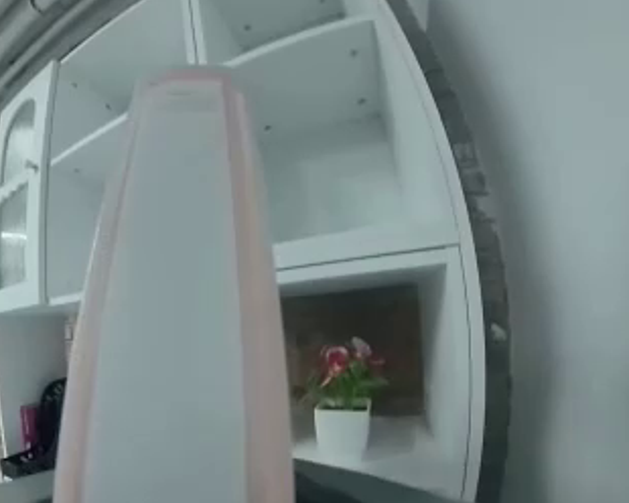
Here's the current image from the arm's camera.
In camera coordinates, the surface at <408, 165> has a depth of 49.4 cm.
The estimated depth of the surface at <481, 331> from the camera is 32.5 cm.
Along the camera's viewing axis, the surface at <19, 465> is 36.6 cm out.
